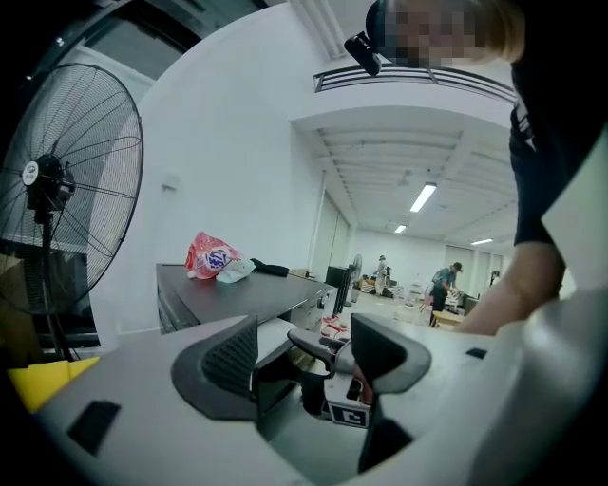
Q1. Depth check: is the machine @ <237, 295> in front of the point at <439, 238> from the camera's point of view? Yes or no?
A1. Yes.

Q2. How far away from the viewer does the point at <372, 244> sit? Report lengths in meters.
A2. Roughly 4.819 m.

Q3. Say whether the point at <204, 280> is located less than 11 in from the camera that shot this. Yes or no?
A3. No.

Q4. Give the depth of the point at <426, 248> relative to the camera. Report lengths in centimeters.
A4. Roughly 403.5 cm.

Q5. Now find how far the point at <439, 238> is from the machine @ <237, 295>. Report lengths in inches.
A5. Roughly 236.0 in.

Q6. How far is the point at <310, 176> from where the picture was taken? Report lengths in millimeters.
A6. Roughly 2006 mm.

